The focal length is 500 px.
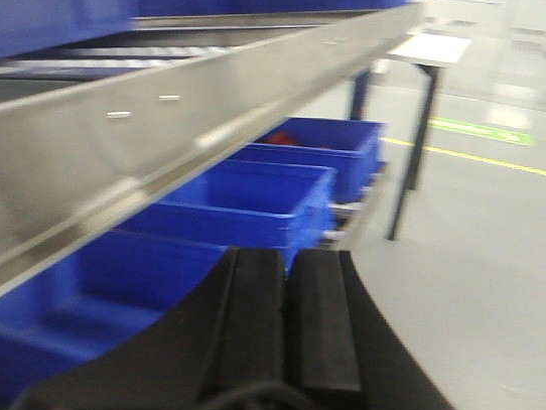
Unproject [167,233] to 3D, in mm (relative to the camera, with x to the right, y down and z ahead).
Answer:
(-238, 63, 1131)

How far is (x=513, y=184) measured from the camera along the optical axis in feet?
7.92

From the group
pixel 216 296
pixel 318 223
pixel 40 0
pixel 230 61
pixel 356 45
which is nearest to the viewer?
pixel 216 296

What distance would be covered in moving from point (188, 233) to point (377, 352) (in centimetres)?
105.1

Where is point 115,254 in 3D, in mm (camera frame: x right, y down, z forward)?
(-329, 103, 1053)

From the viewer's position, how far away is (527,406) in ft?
4.08

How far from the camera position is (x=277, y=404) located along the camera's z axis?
75 millimetres

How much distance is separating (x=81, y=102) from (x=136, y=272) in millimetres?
796

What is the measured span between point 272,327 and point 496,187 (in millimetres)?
2519

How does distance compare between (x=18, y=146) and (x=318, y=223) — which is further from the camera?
(x=318, y=223)

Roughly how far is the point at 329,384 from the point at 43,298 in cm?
106.4

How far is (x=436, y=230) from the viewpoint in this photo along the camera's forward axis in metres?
1.97

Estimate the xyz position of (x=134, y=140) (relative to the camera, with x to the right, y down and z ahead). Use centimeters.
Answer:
(-9.9, -4.6, 35.5)

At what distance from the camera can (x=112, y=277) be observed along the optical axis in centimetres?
107.8

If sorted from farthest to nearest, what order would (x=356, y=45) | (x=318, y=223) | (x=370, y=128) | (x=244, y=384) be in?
1. (x=370, y=128)
2. (x=318, y=223)
3. (x=356, y=45)
4. (x=244, y=384)

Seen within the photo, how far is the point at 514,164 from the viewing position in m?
2.65

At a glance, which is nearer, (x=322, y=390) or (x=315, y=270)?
(x=322, y=390)

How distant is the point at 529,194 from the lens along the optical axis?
233.3cm

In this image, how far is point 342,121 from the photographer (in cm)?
169.1

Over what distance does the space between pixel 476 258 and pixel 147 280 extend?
1.26 meters

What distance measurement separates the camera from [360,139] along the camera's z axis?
1.69 meters

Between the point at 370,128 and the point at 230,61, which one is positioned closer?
the point at 230,61

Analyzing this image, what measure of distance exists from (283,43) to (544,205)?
2.05 m
